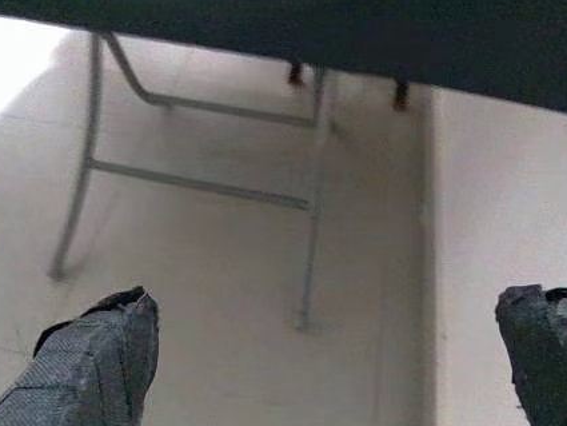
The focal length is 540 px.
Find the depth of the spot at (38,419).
64 millimetres
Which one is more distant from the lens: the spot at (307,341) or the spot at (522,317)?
The spot at (307,341)
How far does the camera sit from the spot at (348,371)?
853 millimetres
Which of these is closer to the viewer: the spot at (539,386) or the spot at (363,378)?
The spot at (539,386)
